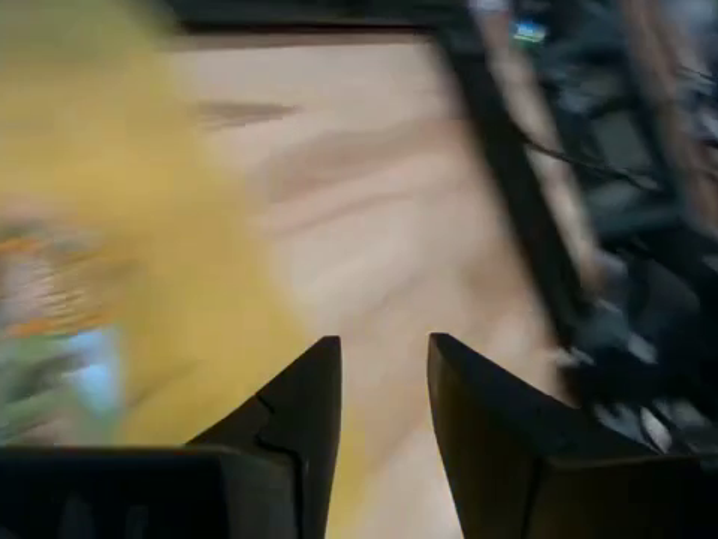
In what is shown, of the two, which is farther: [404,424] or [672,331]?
[672,331]

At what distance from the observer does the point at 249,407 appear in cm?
7.0

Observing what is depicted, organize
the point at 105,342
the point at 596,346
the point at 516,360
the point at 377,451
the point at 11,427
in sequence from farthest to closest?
the point at 596,346, the point at 516,360, the point at 377,451, the point at 105,342, the point at 11,427

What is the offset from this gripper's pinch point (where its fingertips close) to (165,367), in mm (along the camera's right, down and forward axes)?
(-84, 19, 79)

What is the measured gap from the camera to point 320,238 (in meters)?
0.265

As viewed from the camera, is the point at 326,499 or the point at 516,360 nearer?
the point at 326,499

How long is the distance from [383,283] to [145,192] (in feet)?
0.480

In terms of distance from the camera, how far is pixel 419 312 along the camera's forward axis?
310mm

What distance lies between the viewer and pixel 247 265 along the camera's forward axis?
22.8 centimetres

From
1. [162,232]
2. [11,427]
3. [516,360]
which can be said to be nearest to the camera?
[11,427]

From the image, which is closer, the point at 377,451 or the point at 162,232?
the point at 162,232

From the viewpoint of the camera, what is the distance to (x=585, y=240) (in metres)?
0.519

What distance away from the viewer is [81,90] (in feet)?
0.615

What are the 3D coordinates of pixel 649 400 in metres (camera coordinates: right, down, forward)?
(0.258, 0.116, 0.434)

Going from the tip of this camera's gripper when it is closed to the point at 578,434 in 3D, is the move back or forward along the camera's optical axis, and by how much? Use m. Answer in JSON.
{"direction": "back", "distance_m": 0.047}

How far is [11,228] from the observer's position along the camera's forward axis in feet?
0.533

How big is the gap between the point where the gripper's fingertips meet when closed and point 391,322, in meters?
0.180

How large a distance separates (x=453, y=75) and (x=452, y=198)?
12.1 centimetres

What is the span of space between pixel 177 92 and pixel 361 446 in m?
0.196

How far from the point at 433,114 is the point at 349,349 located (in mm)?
208

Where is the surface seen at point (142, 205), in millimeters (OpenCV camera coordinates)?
(-88, -26, 194)

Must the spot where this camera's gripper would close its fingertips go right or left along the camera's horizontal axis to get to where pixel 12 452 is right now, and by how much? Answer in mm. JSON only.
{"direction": "left", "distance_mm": 33}

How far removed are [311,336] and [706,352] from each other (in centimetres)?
36.3

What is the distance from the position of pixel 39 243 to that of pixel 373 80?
9.46 inches

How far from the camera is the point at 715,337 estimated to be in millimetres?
421

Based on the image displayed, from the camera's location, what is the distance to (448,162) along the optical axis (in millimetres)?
376

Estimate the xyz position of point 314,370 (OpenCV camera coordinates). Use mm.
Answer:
(-8, 18, 85)
